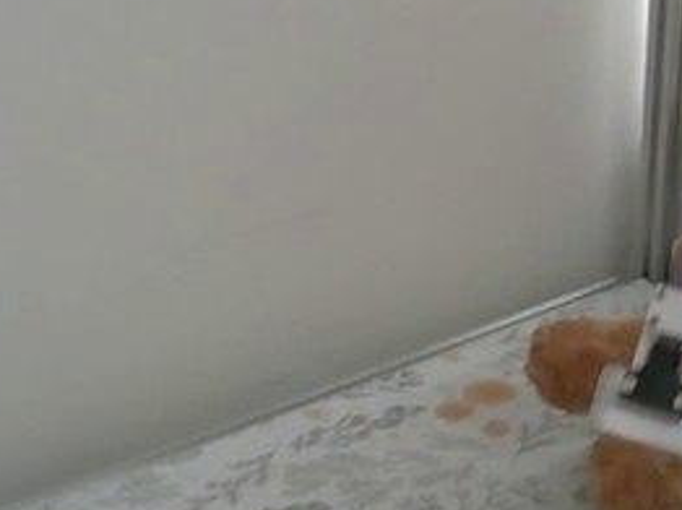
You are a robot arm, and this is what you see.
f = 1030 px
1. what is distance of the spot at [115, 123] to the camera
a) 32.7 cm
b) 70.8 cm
b
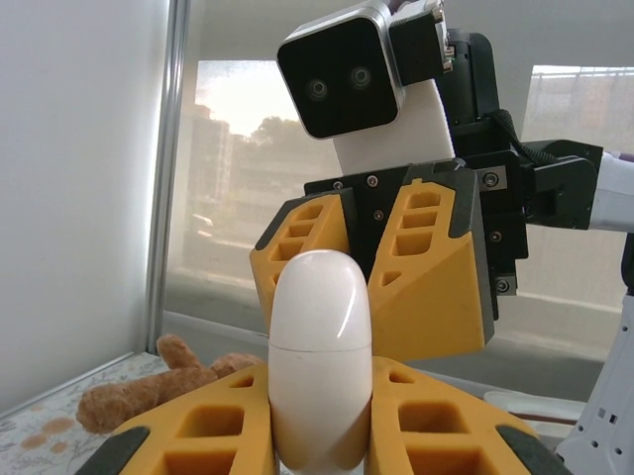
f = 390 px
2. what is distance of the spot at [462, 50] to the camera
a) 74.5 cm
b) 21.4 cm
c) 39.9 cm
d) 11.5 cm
b
